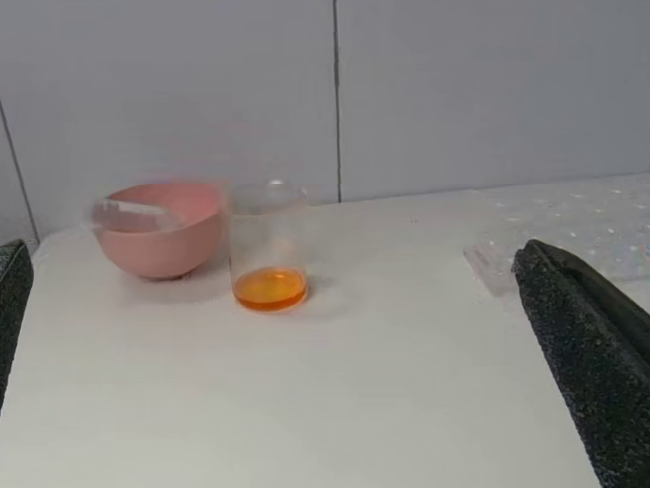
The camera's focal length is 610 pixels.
[INFO] far object the point at <571, 153> vs the pink bowl seen at <164, 240>: the point at <571, 153>
[INFO] far object the point at <15, 89> vs the point at <315, 429>: the point at <15, 89>
[INFO] far object the point at <231, 210> vs the point at <511, 124>: the point at <511, 124>
